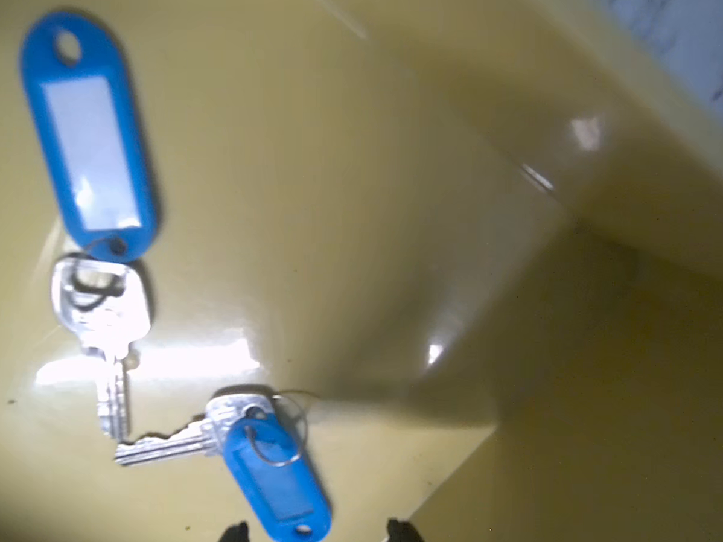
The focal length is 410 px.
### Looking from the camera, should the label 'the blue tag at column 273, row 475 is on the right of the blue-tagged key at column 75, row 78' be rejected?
no

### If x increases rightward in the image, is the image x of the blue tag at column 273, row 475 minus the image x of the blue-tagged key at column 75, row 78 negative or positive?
positive

